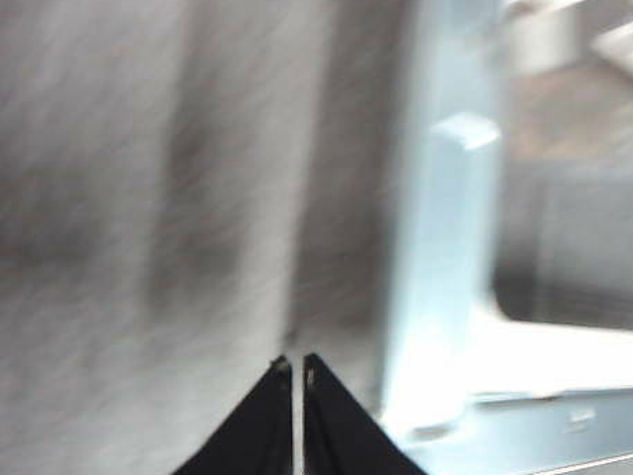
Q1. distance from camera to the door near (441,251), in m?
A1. 0.143 m

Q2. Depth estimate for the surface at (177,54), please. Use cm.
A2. 14.7 cm

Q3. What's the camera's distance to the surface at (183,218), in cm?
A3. 15.0 cm

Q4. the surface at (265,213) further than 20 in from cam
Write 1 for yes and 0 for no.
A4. 0

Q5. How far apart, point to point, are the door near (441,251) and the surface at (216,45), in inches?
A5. 2.9 in

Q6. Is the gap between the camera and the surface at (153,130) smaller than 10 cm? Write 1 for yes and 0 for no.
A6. 0

